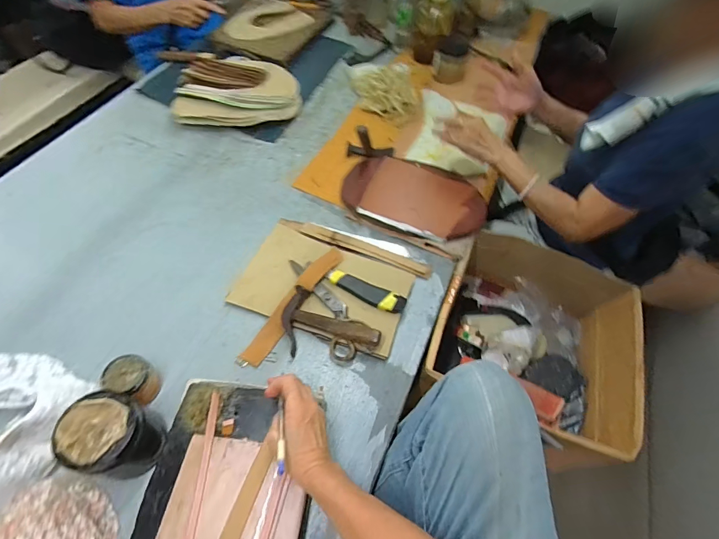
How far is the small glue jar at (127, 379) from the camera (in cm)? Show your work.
Edges: (105, 367), (161, 390)
Physical span across the view ~ 8.8 cm
Span in the image = sqrt((161 - 105)**2 + (390 - 367)**2) = 61 px
Focal length ~ 380 px
Distance = focal length * physical span / span in the image = 380 * 8.8 / 61 = 54.8 cm
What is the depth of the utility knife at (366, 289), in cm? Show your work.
Edges: (326, 276), (404, 308)
Physical span across the view ~ 15.1 cm
Span in the image = sqrt((404 - 326)**2 + (308 - 276)**2) = 84 px
Distance = focal length * physical span / span in the image = 380 * 15.1 / 84 = 68.3 cm
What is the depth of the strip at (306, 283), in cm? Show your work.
Edges: (335, 248), (246, 364)
Physical span across the view ~ 25.6 cm
Span in the image = sqrt((335 - 246)**2 + (364 - 248)**2) = 146 px
Distance = focal length * physical span / span in the image = 380 * 25.6 / 146 = 66.6 cm
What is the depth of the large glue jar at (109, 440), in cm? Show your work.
Edges: (51, 435), (166, 435)
Physical span across the view ~ 14.9 cm
Span in the image = 166 - 51 = 115 px
Distance = focal length * physical span / span in the image = 380 * 14.9 / 115 = 49.2 cm
